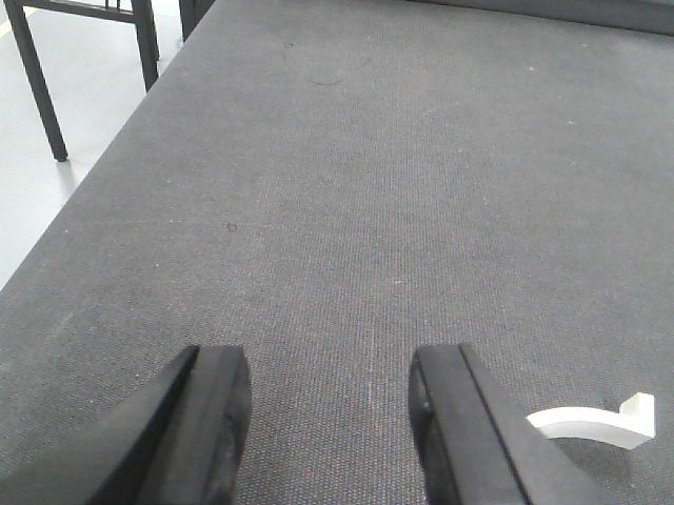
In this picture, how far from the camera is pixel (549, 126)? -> 53.2 centimeters.
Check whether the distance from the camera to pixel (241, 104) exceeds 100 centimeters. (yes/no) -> No.
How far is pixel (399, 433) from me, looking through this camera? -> 28.0 centimeters.
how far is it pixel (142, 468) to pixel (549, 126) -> 54.0 centimeters.
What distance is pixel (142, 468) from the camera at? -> 7.5 centimeters.
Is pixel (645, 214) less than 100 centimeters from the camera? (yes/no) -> Yes.
